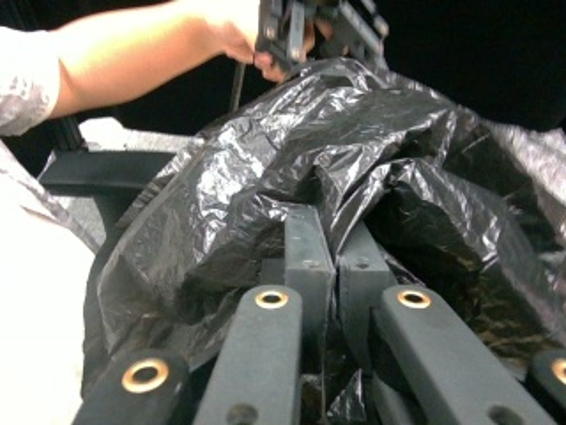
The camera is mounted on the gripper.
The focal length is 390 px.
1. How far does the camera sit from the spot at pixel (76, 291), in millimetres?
409 mm.
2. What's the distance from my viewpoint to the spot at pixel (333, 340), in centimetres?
8.7 cm from the camera.
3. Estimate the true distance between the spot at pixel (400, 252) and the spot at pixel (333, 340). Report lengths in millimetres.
I'd say 54 mm.
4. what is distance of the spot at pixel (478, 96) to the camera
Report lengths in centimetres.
I'd estimate 139.8 cm.
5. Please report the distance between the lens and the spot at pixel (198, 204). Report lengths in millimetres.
133 mm, roughly.
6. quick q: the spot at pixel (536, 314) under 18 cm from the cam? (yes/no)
Yes.
